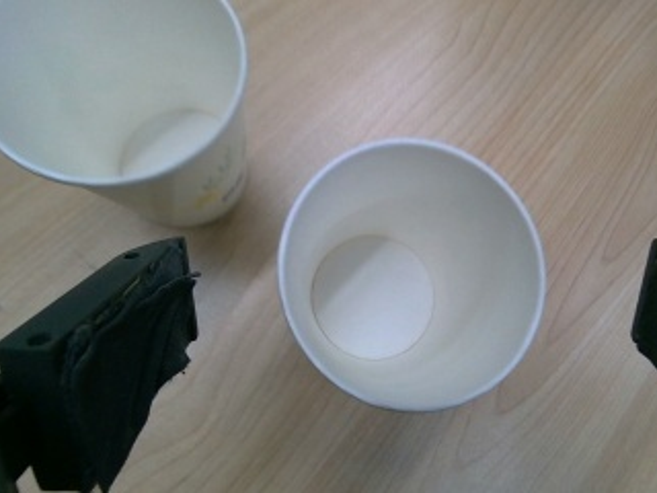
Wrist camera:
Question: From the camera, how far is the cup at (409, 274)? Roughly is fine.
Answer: Somewhere near 20 centimeters.

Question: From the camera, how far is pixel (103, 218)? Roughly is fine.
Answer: Somewhere near 19 centimeters.

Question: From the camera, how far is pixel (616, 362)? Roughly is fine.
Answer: Somewhere near 19 centimeters.

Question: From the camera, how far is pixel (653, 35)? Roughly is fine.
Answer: Somewhere near 23 centimeters.

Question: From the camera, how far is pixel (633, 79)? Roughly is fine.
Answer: Somewhere near 22 centimeters.

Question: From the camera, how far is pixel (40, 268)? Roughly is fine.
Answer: Somewhere near 19 centimeters.

